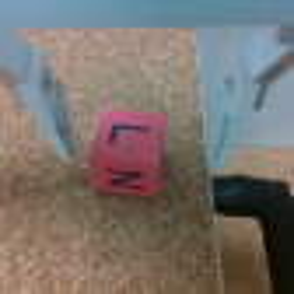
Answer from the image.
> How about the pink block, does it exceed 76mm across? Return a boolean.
False
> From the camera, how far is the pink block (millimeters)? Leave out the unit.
183
